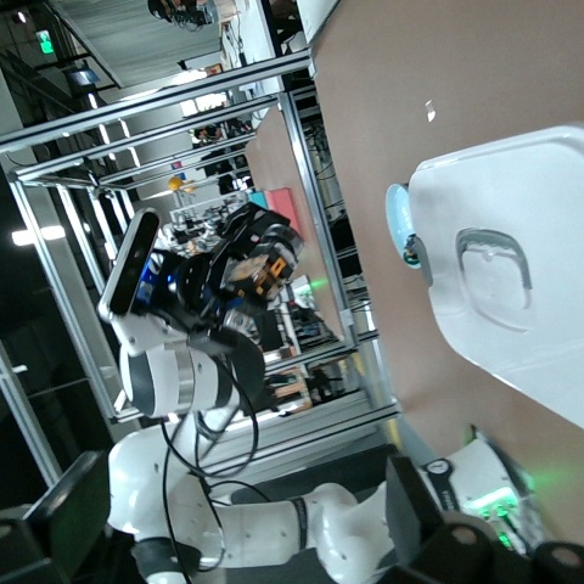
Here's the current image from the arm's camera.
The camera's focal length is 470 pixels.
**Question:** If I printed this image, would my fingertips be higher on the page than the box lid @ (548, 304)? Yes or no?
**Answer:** No.

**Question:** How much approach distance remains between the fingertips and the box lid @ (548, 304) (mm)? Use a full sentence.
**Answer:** In the gripper's forward direction, the gap from the tips to the box lid @ (548, 304) measures 203 mm.

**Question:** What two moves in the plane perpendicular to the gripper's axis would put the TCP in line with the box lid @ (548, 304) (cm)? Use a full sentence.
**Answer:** The alignment correction needed for the box lid @ (548, 304) in the gripper's own frame is 21.9 cm to the right and 2.8 cm up.

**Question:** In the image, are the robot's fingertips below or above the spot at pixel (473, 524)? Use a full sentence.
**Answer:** The robot's fingertips appear above the spot at pixel (473, 524) in the image.

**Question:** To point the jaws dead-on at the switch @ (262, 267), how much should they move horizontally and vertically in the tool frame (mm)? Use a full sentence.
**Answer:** The in-plane displacement from the gripper axis to the switch @ (262, 267) amounts to 8 mm to the left and 49 mm up.

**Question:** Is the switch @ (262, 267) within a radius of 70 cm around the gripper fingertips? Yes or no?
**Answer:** Yes.

